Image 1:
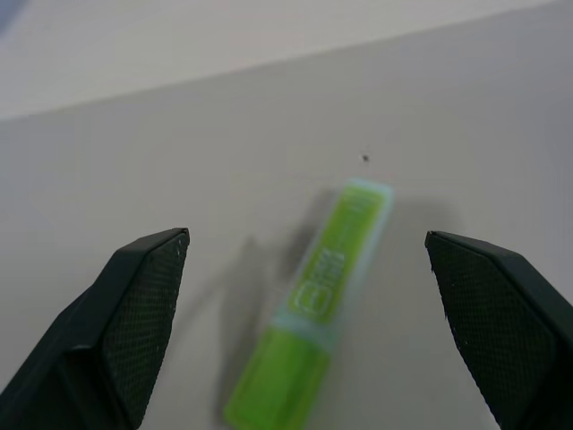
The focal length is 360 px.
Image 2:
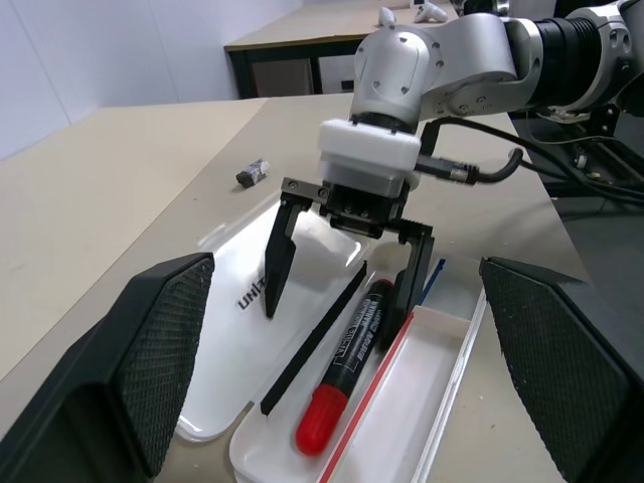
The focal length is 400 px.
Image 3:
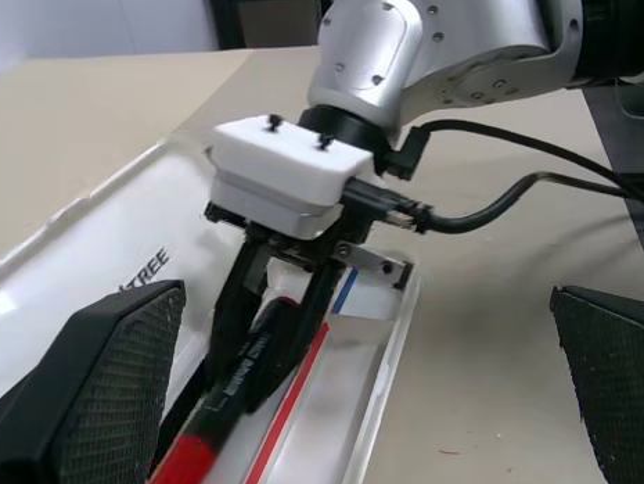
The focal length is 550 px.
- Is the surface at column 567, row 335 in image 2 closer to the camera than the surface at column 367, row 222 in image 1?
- yep
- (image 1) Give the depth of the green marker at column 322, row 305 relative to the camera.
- 4.8 in
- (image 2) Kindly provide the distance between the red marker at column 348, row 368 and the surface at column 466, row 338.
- 3.1 in
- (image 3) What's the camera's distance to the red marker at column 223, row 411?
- 8.9 in
